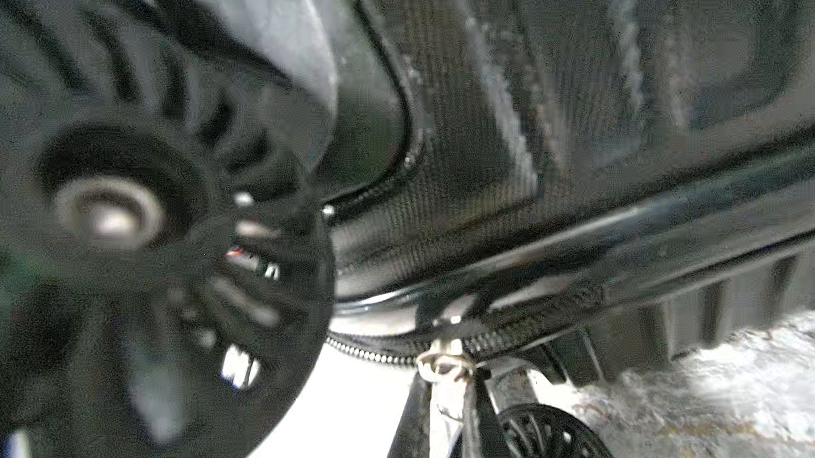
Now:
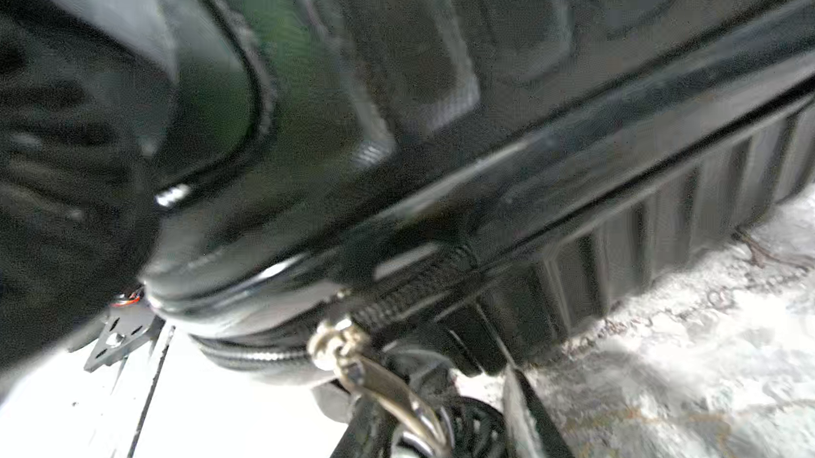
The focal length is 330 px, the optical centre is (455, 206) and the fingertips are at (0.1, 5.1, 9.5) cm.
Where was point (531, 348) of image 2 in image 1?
[627, 357]
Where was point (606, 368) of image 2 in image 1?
[712, 376]
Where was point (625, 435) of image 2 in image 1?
[734, 449]
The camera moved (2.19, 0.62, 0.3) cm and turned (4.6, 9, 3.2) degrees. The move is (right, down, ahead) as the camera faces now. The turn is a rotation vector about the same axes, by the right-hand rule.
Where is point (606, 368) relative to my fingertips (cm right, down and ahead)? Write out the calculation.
Same point in image 1: (712, 376)
Lens distortion: small
Corrected for the turn = (712, 376) rotated by (-4.6, -9, -3.2) degrees = (654, 378)
Parallax in x = 654 - 606 = 48 px
Pixels from centre = 654 - 455 = 199 px
Depth = (focal length * move right - pixels from centre * move ahead) / parallax = (330 * 2.19 - 199 * 0.3) / 48 = (722.7 - 59.7) / 48 = 663 / 48 = 13.8 cm
Right of the camera ≈ 6.3 cm
Down from the camera ≈ 6.3 cm
Offset = (right, down, depth) - fingertips = (6.3, 6.3, 13.8) - (0.1, 5.1, 9.5) = (6.2, 1.2, 4.3) cm
Between the fingers? no
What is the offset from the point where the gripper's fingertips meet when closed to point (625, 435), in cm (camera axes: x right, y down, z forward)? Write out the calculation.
Same point in image 1: (734, 449)
Lens distortion: small
Corrected for the turn = (734, 449) rotated by (-4.6, -9, -3.2) degrees = (680, 447)
Parallax in x = 680 - 625 = 55 px
Pixels from centre = 680 - 455 = 225 px
Depth = (focal length * move right - pixels from centre * move ahead) / parallax = (330 * 2.19 - 225 * 0.3) / 55 = (722.7 - 67.5) / 55 = 655.2 / 55 = 11.9 cm
Right of the camera ≈ 6.2 cm
Down from the camera ≈ 7.7 cm
Offset = (right, down, depth) - fingertips = (6.2, 7.7, 11.9) - (0.1, 5.1, 9.5) = (6.1, 2.6, 2.4) cm
Between the fingers? no
